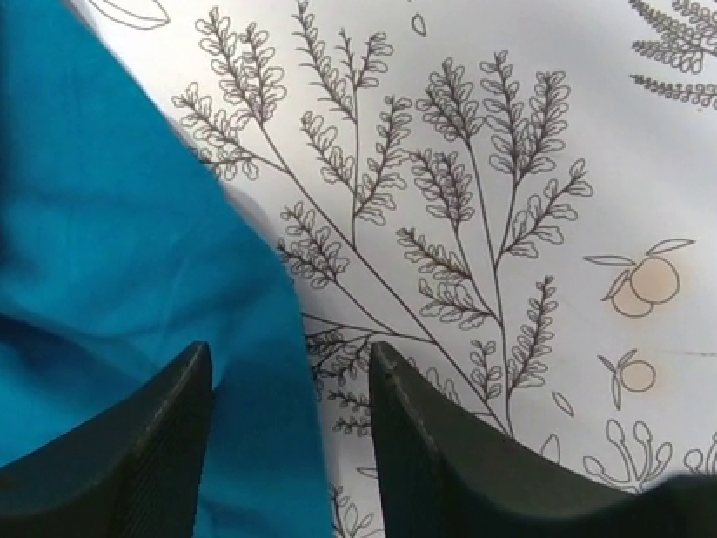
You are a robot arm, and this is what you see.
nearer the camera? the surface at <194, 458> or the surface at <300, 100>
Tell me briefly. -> Going with the surface at <194, 458>.
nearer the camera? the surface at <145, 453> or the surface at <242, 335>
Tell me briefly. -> Going with the surface at <145, 453>.
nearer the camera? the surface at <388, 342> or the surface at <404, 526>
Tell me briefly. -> Going with the surface at <404, 526>.
